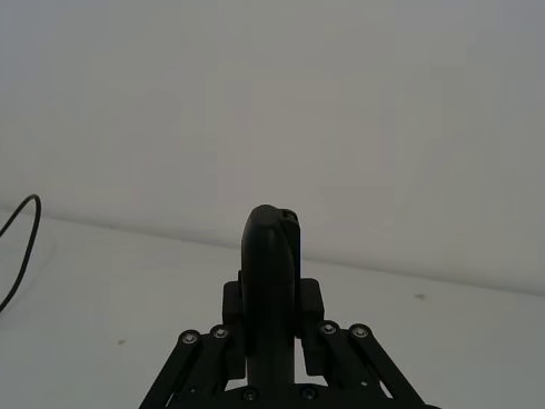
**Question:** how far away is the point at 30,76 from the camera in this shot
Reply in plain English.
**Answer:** Somewhere near 47.1 centimeters.

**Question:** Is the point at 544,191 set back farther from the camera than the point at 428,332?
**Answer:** yes

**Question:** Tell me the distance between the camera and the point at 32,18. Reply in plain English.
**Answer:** Roughly 43.9 centimeters from the viewpoint.

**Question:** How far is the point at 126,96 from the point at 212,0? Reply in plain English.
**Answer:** 13.7 centimeters or so.

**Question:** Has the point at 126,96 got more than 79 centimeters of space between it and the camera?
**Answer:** no

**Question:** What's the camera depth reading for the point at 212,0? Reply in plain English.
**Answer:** Maybe 40.0 centimeters.

